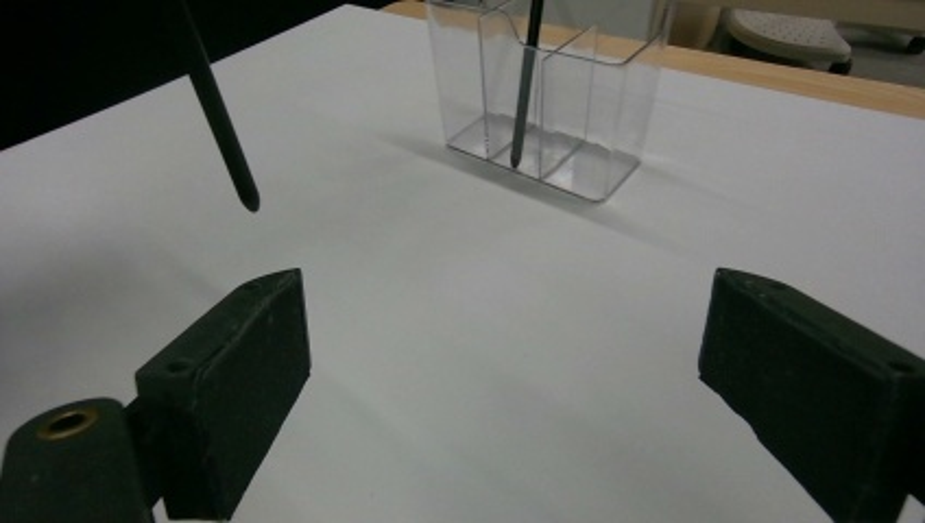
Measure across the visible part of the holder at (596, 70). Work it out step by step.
Physical span ≈ 13.1 cm
Edge pixels: (440, 92), (651, 106)
Span in pixels = √((651 - 440)² + (106 - 92)²) = 211 px
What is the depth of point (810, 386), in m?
0.071
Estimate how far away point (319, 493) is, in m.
0.182
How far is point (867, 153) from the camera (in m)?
0.296
